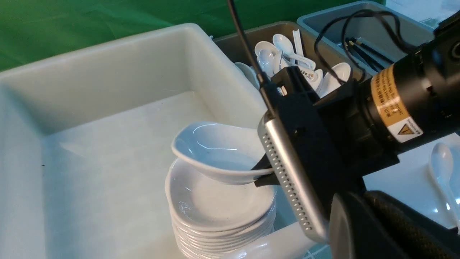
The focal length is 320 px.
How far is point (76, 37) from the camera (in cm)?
62.9
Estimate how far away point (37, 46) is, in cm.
60.8
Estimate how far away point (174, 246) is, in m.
0.482
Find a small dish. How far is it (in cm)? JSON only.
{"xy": [214, 207], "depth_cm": 39.0}
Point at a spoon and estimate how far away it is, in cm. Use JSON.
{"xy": [281, 42], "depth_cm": 75.2}
